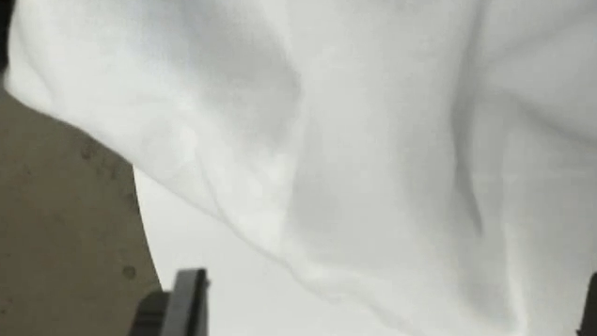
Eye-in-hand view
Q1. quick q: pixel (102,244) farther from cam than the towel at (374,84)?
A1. Yes.

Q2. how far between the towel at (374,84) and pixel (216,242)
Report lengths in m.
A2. Measured point to point, the towel at (374,84) and pixel (216,242) are 0.430 metres apart.

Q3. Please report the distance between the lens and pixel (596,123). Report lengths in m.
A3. The z-distance from the camera to pixel (596,123) is 0.186 metres.

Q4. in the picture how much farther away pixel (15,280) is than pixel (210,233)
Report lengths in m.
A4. From the viewpoint, pixel (15,280) is farther than pixel (210,233) by approximately 0.879 metres.

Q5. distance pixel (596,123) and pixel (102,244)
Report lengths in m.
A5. The straight-line distance between pixel (596,123) and pixel (102,244) is 1.276 metres.

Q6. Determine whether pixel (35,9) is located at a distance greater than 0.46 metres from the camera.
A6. No.

